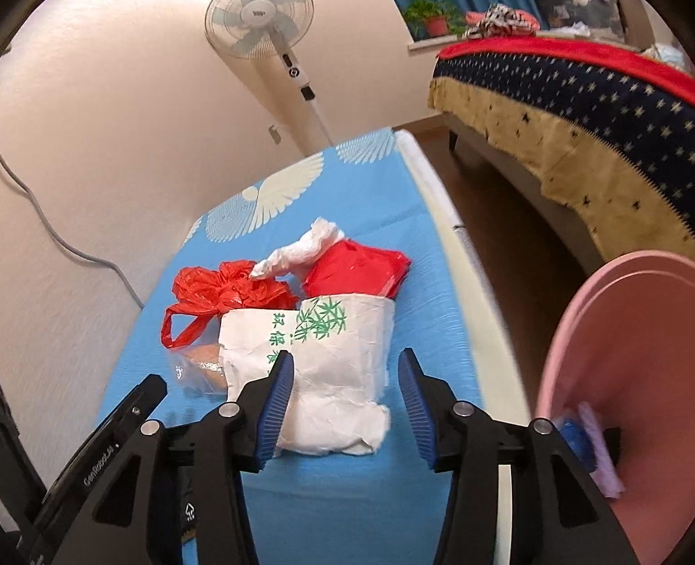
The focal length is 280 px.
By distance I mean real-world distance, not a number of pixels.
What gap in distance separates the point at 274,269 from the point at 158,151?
0.532m

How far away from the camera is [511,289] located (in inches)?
22.61

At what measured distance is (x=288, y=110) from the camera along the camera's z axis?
122.5 cm

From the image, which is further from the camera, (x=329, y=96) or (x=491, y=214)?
(x=329, y=96)

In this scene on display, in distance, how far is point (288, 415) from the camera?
0.132m

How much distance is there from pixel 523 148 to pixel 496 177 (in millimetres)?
515

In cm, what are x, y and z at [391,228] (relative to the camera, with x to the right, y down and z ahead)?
(3.8, -4.7, 23.8)

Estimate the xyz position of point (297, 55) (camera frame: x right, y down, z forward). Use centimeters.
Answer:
(-23.6, -110.3, 100.0)

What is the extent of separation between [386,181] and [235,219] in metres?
0.282

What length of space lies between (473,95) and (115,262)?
0.841 meters

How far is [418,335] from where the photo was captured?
0.154m

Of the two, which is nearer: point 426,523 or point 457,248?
point 426,523

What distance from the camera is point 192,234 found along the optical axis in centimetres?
50.1

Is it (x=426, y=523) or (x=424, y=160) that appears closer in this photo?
(x=426, y=523)

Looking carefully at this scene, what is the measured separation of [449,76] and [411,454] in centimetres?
94.4

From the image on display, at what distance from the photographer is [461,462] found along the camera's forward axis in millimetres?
56

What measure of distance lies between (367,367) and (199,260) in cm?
37.2

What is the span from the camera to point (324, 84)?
1.126 meters

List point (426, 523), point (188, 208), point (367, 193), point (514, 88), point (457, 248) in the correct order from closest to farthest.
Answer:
point (426, 523) < point (457, 248) < point (367, 193) < point (514, 88) < point (188, 208)

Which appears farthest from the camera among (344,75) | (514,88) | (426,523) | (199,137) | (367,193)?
(344,75)

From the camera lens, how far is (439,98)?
80.4 centimetres

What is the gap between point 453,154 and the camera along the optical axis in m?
1.044

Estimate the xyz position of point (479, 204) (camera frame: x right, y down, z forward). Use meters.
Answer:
(0.426, -0.253, 0.804)
